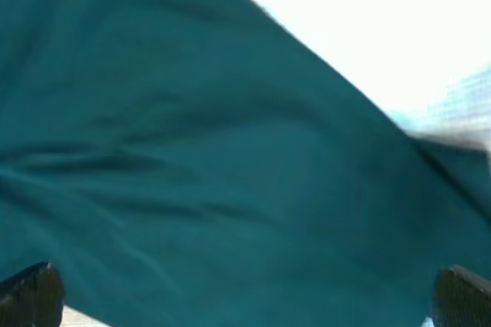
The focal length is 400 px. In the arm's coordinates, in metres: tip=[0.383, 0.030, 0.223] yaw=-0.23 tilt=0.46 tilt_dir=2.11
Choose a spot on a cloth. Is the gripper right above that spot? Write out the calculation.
Cloth: pixel (166, 157)
Spot straight below the gripper: (345, 156)
Offset right in the picture: about -0.160 m
Offset up in the picture: about -0.011 m
Picture right, in the arm's axes = (cos(yaw), sin(yaw)) = (cos(-0.23), sin(-0.23)) = (0.974, -0.228)
Picture up, in the arm's axes = (-sin(yaw), cos(yaw)) = (0.228, 0.974)
Move = offset right * picture right + offset up * picture up = -0.160 * (0.974, -0.228) + (-0.011) * (0.228, 0.974) = (-0.158, 0.026) m
New position = tip + move = (0.383, 0.030) + (-0.158, 0.026) = (0.225, 0.056) m
Distance to move = sqrt((-0.158)^2 + 0.026^2) = 0.160 m
Lined up (within 0.02 m)? 0.160 >= 0.02, so no
